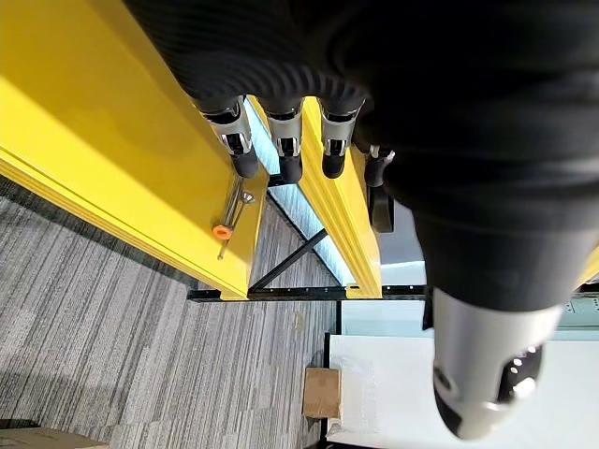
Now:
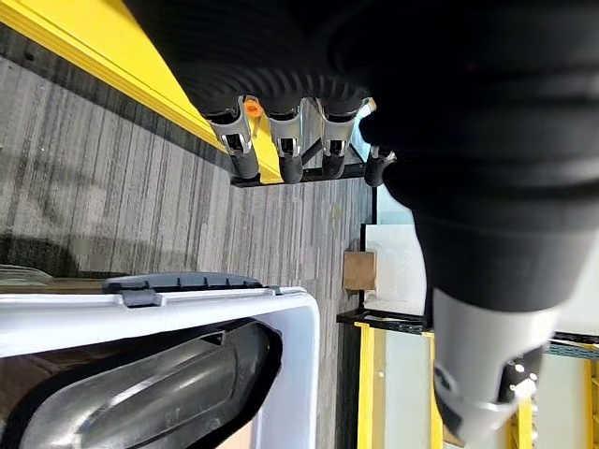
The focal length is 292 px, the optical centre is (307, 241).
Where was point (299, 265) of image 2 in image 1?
[254, 390]
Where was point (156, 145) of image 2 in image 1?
[111, 261]
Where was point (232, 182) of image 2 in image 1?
[189, 297]
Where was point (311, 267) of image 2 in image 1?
[267, 391]
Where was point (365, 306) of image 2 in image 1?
[328, 439]
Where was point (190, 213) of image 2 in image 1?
[132, 336]
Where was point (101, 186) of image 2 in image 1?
[31, 310]
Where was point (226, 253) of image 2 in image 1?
[167, 382]
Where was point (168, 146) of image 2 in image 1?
[124, 262]
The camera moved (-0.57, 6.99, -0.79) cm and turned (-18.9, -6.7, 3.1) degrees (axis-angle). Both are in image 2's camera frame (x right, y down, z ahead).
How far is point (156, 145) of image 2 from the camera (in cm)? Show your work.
Match in image 1: (111, 261)
Lens distortion: small
With the camera's turn undone = (111, 261) rotated by (18.9, 6.7, -3.1) degrees = (152, 174)
Disparity in y = 174 − 145 = 29 px
Pixels from centre = 174 − 241 = -67 px
Depth = (focal length × move down − pixels from centre × move ahead) ÷ disparity = (292 × 6.99 − (-67) × (-0.79)) ÷ 29 = (2041.08 − 52.93) ÷ 29 = 1988.15 ÷ 29 = 68.6 cm
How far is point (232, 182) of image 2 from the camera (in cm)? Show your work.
Match in image 1: (189, 297)
Lens distortion: small
With the camera's turn undone = (189, 297) rotated by (18.9, 6.7, -3.1) degrees = (229, 205)
Disparity in y = 205 − 182 = 23 px
Pixels from centre = 205 − 241 = -36 px
Depth = (focal length × move down − pixels from centre × move ahead) ÷ disparity = (292 × 6.99 − (-36) × (-0.79)) ÷ 23 = (2041.08 − 28.44) ÷ 23 = 2012.64 ÷ 23 = 87.5 cm
